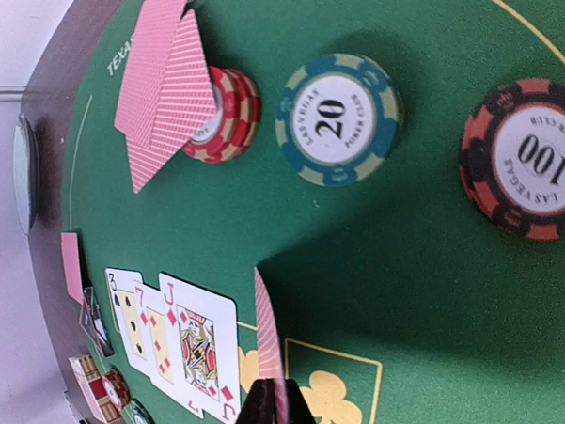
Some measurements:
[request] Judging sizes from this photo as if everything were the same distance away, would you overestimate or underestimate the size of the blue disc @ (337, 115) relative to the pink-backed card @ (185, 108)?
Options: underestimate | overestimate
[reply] overestimate
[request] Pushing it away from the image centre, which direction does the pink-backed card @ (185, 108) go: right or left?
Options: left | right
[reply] left
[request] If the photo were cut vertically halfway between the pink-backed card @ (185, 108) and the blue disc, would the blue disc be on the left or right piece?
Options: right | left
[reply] right
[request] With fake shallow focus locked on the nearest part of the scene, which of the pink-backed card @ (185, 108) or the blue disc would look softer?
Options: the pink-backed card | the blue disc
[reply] the pink-backed card
